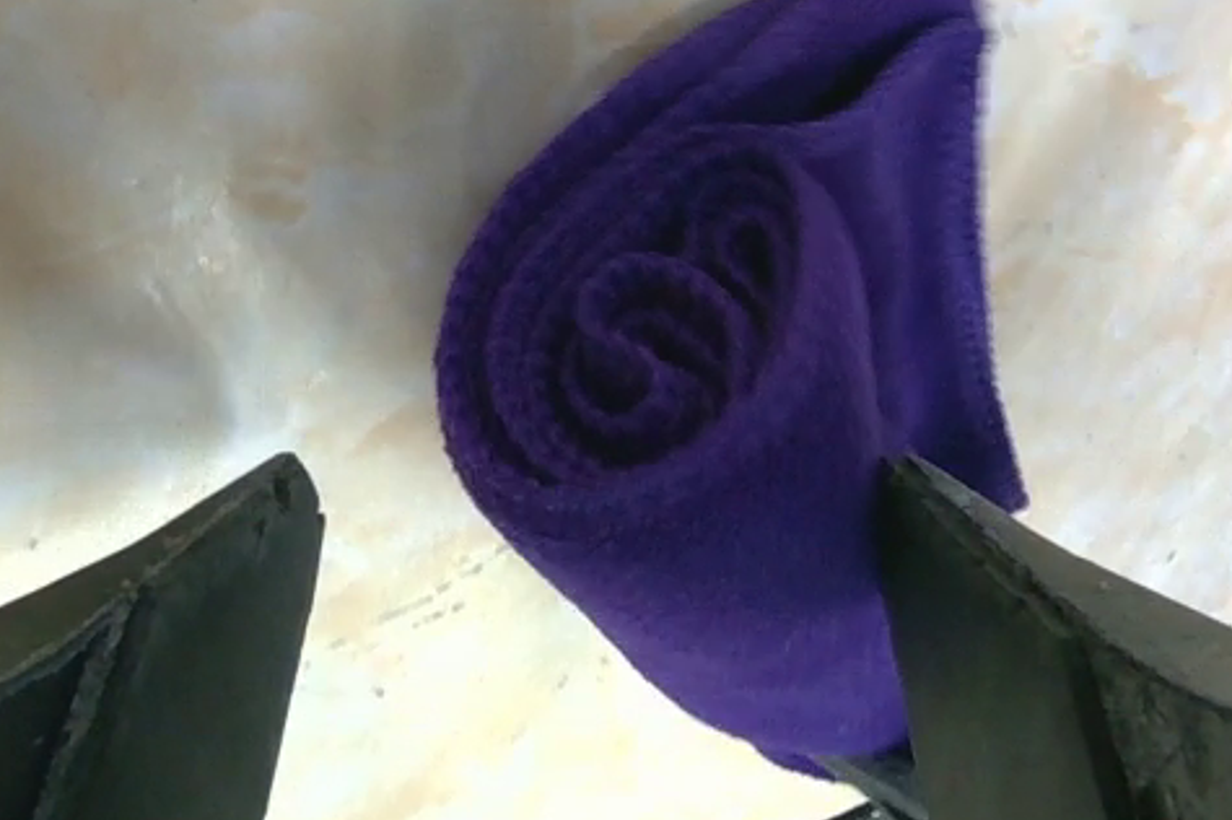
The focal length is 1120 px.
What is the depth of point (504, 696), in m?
0.231
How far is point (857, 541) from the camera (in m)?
0.153
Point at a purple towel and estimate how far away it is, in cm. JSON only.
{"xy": [717, 325], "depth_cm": 15.0}
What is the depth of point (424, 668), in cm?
21.1
